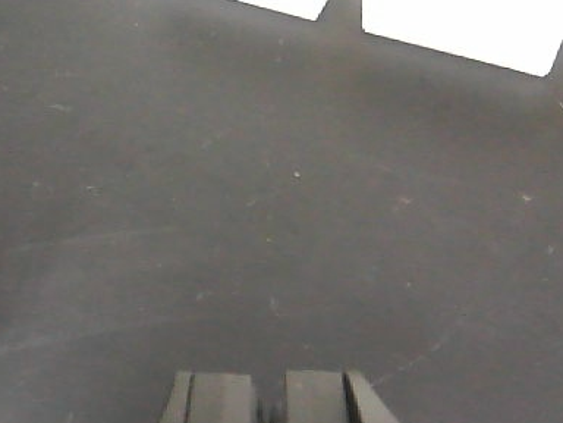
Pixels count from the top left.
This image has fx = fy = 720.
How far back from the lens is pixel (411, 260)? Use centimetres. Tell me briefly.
40.6 centimetres.
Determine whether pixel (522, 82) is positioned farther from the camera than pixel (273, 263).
yes
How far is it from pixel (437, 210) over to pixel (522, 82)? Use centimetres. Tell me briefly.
Approximately 12.2 centimetres.
